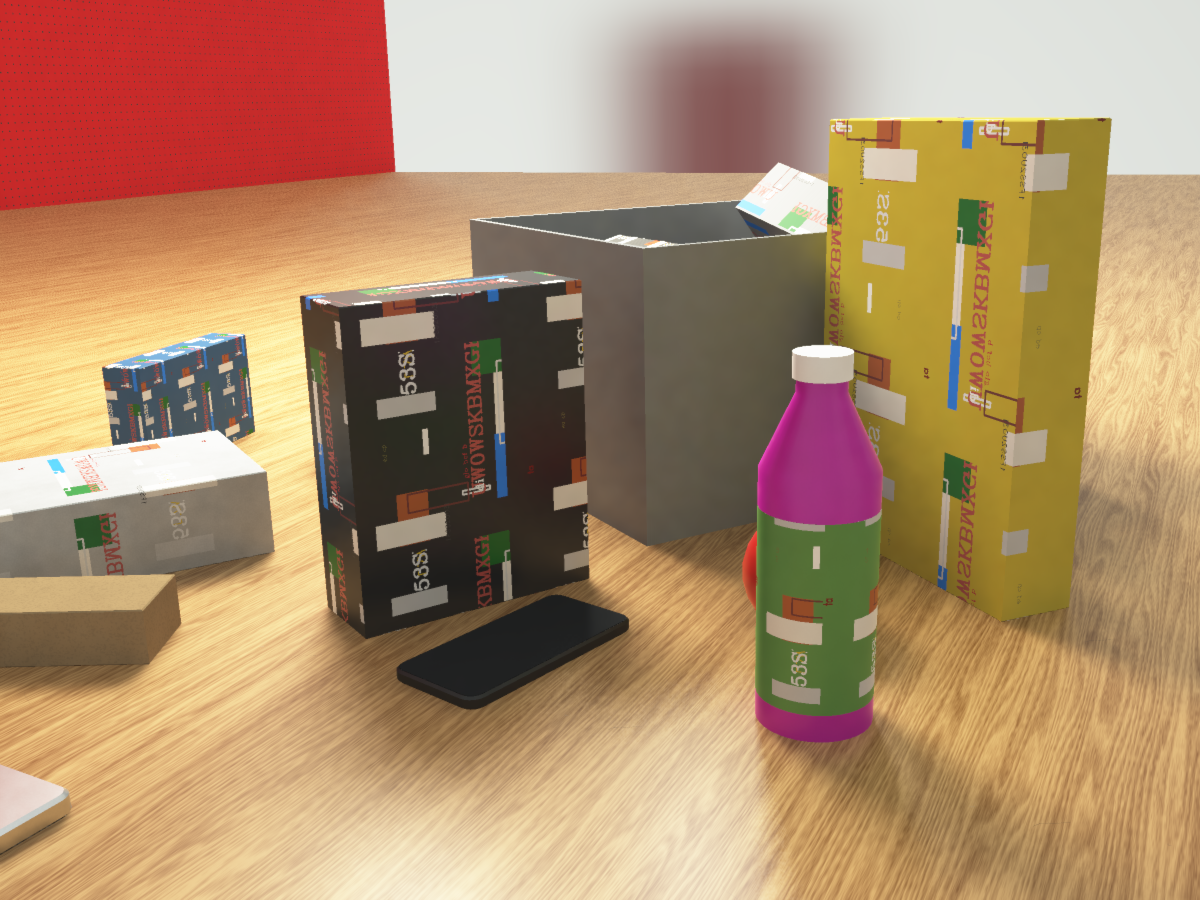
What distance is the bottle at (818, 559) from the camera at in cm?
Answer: about 60 centimetres
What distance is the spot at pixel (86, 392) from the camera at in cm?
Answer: about 146 centimetres
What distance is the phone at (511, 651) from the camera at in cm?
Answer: about 72 centimetres
